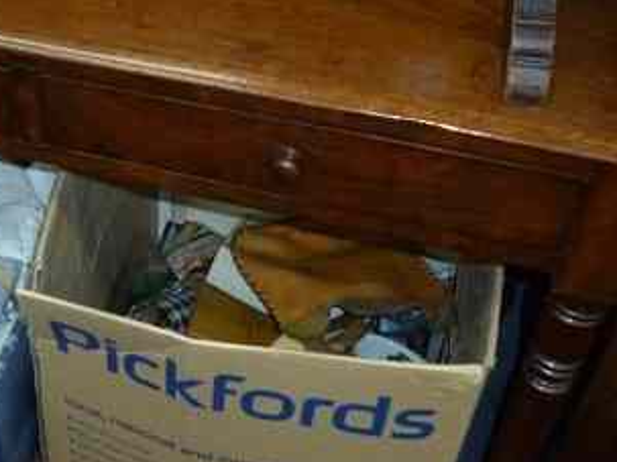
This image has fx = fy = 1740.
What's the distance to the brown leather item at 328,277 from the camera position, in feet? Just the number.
6.0
